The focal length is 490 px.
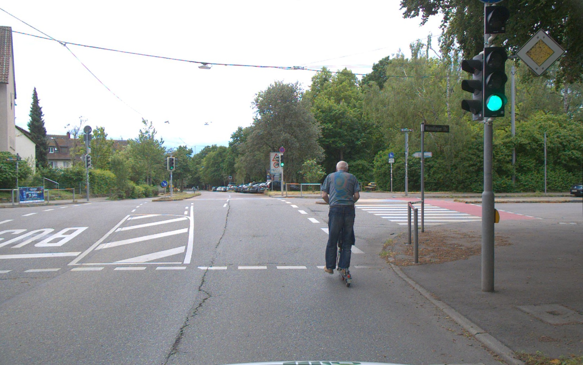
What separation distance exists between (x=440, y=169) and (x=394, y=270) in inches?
1216

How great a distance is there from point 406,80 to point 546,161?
494 inches

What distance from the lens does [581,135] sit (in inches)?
1523

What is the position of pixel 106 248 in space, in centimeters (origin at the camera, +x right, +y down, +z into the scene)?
(-415, 145, 1075)

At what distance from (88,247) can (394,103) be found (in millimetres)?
30353

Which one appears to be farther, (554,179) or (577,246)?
(554,179)

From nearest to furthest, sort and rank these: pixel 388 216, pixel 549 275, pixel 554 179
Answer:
pixel 549 275 < pixel 388 216 < pixel 554 179

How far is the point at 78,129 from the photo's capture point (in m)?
71.0

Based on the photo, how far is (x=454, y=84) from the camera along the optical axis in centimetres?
3658

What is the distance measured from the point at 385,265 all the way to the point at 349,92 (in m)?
59.2

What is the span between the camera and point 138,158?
65542 mm

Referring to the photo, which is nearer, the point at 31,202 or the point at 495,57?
the point at 495,57

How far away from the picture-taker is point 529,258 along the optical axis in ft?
29.5

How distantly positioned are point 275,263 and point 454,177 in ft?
102

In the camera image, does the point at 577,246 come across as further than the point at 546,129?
No

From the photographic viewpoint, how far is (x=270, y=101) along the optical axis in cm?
4922

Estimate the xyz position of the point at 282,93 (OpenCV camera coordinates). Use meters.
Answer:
(-1.28, -7.61, 45.52)

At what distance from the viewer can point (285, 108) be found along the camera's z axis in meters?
46.4

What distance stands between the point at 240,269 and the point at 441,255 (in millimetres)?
4039

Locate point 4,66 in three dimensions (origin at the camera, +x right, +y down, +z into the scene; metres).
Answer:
(-24.08, -8.91, 40.51)

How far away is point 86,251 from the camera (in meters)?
10.4

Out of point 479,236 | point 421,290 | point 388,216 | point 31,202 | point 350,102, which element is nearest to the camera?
point 421,290

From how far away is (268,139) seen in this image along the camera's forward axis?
48319 millimetres
